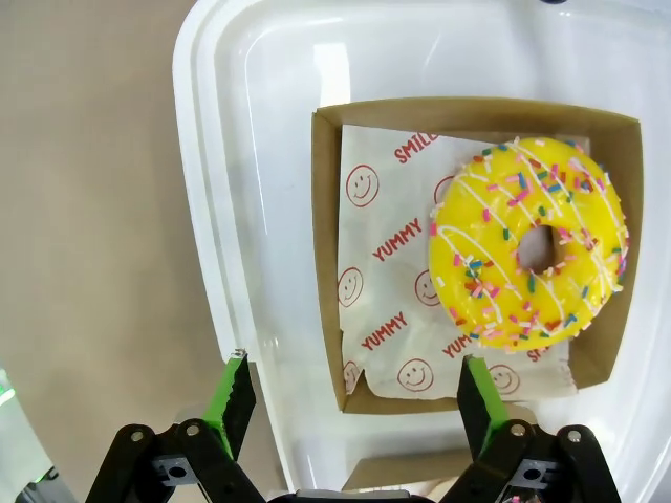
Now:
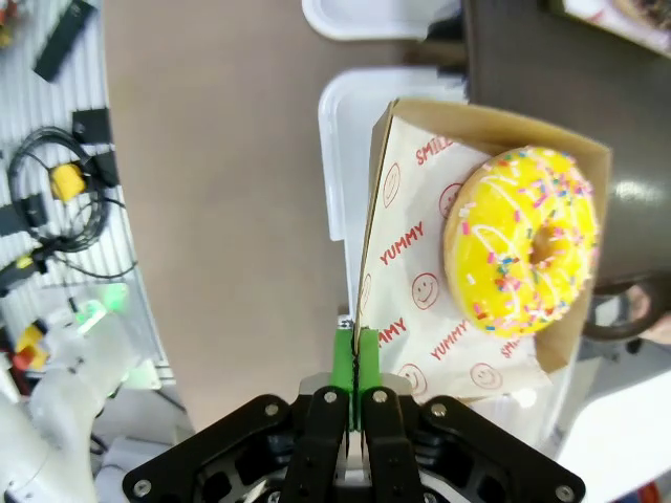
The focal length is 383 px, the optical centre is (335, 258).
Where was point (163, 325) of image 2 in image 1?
[39, 434]
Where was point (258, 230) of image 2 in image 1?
[115, 321]
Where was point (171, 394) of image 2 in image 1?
hidden
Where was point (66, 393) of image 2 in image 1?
out of view
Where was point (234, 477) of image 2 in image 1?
on the gripper
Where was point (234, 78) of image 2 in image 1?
[66, 39]
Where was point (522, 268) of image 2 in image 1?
moved
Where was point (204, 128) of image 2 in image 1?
[29, 135]
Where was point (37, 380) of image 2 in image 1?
out of view
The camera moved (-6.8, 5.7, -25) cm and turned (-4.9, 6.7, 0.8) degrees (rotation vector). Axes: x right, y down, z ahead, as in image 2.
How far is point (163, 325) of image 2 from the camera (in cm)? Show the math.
Match in image 1: (39, 434)
Lens distortion: too large to triangulate
Depth ≈ 48.2 cm
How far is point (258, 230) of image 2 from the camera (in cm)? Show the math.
Match in image 1: (115, 321)
Lens distortion: too large to triangulate
Depth ≈ 44.2 cm
